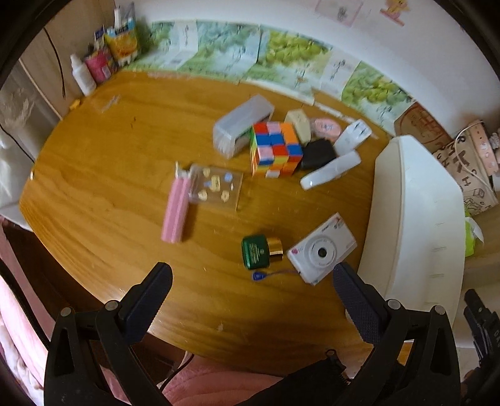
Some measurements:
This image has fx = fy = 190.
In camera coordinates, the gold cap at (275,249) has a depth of 207 mm.
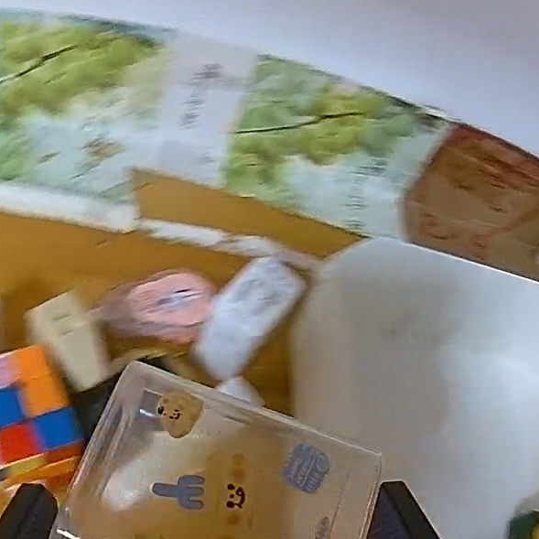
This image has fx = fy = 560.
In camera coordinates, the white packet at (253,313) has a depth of 304 mm.
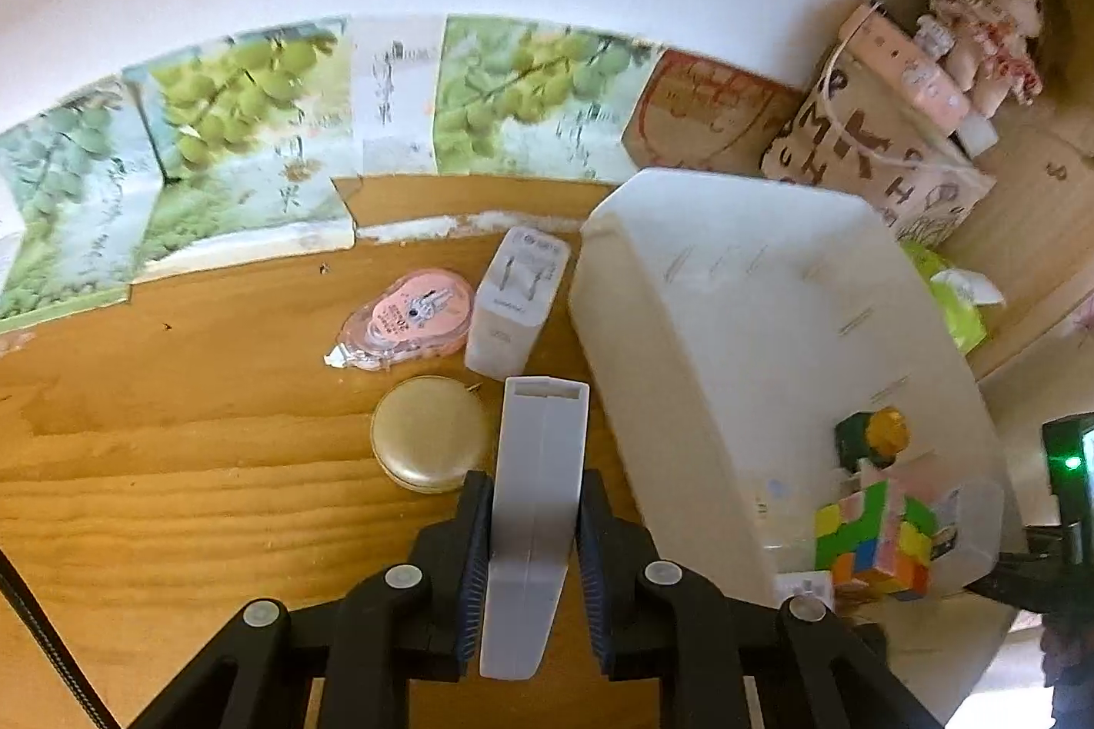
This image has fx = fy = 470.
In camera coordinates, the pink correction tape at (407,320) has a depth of 227 mm.
